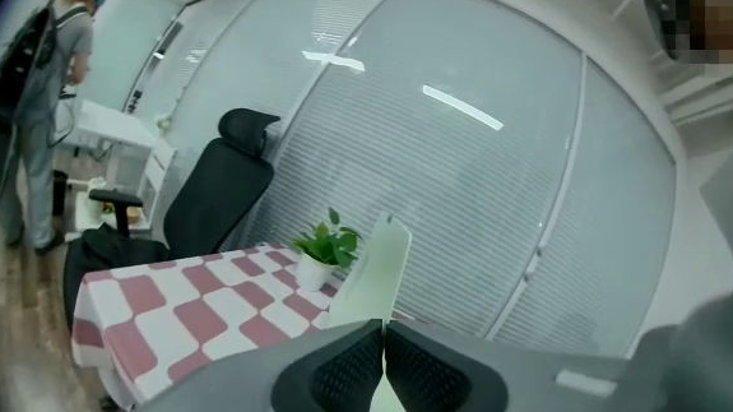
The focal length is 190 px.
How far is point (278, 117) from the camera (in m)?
0.60
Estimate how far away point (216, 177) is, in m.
0.59
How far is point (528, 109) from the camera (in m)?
0.61
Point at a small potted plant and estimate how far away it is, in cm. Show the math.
Location: (326, 250)
Opposite edges: (297, 273), (350, 228)
Size in pixels = √((350 - 297)² + (273 - 228)²) = 70 px
Real size ≈ 18.8 cm
Depth = focal length × real size / size in pixels = 190 × 18.8 / 70 = 51.0 cm
